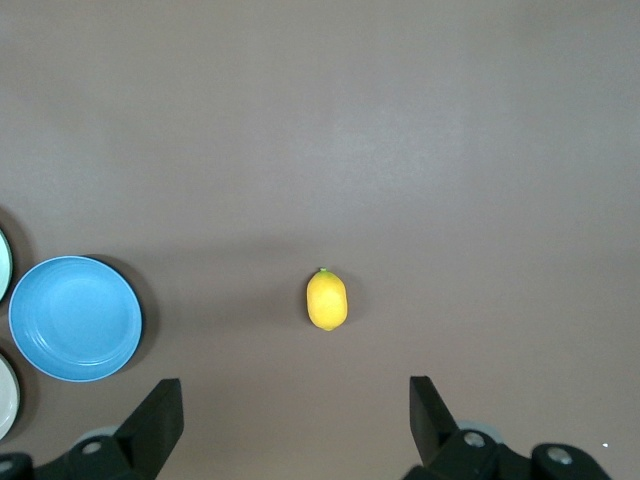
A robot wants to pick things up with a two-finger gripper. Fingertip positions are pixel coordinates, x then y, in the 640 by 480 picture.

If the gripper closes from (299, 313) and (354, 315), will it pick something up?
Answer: Yes

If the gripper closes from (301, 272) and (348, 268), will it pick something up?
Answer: No

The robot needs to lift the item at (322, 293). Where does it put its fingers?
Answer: [[301, 299], [352, 299]]

